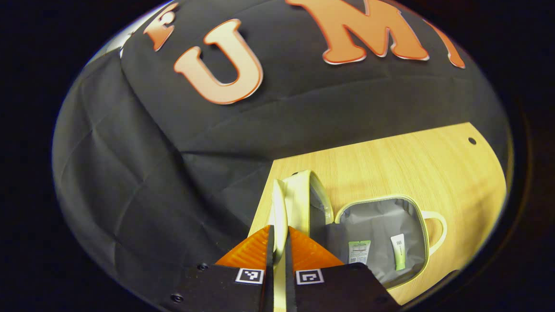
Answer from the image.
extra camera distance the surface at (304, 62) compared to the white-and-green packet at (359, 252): 8.0 centimeters
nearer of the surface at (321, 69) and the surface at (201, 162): the surface at (321, 69)
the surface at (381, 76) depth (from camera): 33.5 centimeters
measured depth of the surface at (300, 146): 66.7 centimeters
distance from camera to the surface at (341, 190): 50.0 centimeters
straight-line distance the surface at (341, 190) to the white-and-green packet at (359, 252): 26.2 centimeters
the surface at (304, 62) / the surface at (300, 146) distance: 40.4 centimeters
